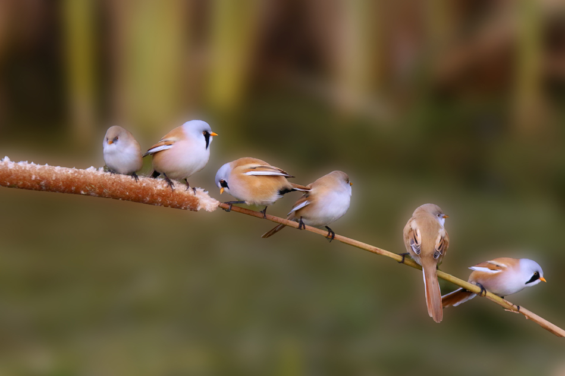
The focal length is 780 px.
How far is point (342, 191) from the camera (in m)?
1.00
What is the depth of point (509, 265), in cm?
102.6
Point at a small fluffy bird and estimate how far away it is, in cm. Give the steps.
Pixel: (429, 250)
Opposite edges: (424, 205), (436, 321)
Span in the image = sqrt((436 - 424)^2 + (321 - 205)^2) = 117 px
Physical span ≈ 15.3 cm
Distance from the camera = focal length * physical span / span in the image = 780 * 15.3 / 117 = 102.0 cm
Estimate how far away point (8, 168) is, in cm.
75.3
